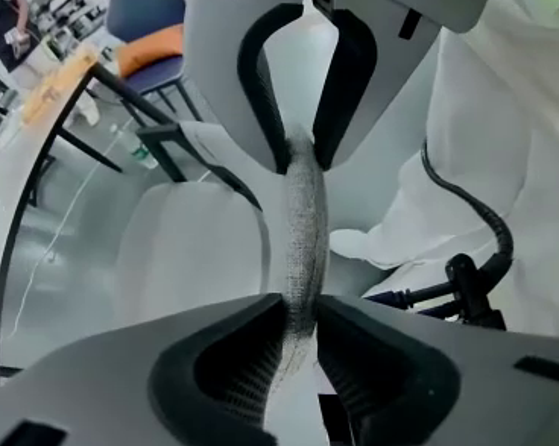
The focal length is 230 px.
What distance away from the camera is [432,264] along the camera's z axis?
572mm

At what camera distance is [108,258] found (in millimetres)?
1140

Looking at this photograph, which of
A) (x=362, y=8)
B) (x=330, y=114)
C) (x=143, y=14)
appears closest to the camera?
(x=362, y=8)

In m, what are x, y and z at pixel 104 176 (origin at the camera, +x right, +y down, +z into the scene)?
(-1.188, -0.270, 1.326)

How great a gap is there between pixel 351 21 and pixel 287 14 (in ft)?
0.073

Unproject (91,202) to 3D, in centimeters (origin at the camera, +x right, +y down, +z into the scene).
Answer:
(-122.5, -9.0, 127.7)

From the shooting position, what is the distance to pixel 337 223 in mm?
915

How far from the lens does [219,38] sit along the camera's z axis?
0.178 ft

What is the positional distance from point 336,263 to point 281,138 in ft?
2.644

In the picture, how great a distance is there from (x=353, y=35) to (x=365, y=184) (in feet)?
3.141

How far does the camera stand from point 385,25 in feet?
0.170

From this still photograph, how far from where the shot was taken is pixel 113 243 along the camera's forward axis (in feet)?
3.820

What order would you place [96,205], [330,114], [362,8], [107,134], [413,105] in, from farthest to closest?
[107,134], [96,205], [413,105], [330,114], [362,8]

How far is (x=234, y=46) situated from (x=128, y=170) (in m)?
1.587

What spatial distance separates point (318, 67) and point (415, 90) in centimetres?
64.6

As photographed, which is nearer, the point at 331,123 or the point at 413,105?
the point at 331,123

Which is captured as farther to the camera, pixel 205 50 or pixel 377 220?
pixel 377 220

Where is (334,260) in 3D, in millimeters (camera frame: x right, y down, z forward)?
(208, 144, 855)

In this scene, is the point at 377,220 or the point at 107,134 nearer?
the point at 377,220

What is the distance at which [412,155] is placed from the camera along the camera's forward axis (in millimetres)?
957

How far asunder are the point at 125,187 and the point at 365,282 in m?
1.408

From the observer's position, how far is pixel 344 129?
9.1 cm

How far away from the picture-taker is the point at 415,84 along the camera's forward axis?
109.6 cm
